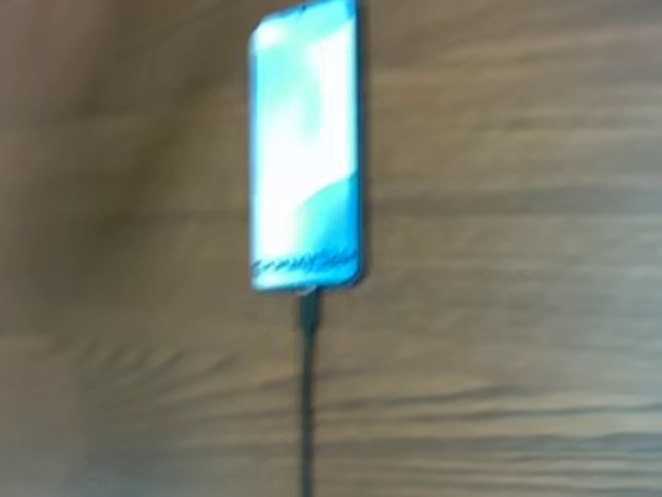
the phone tip-to-tip length (inches)	6
the phone distance to camera (inches)	15
